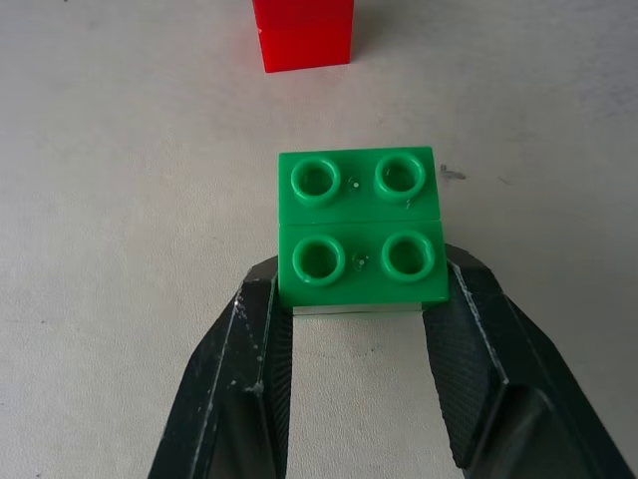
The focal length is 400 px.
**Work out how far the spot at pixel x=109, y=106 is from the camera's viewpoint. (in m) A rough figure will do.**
0.14

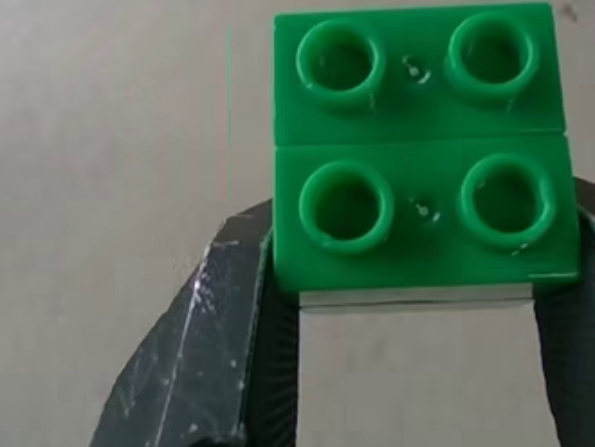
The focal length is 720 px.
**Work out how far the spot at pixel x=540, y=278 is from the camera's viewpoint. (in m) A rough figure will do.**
0.08

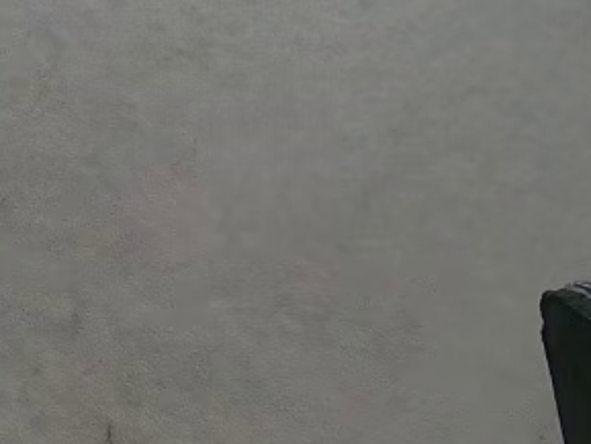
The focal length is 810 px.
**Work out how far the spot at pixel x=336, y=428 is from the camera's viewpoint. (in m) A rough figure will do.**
0.14

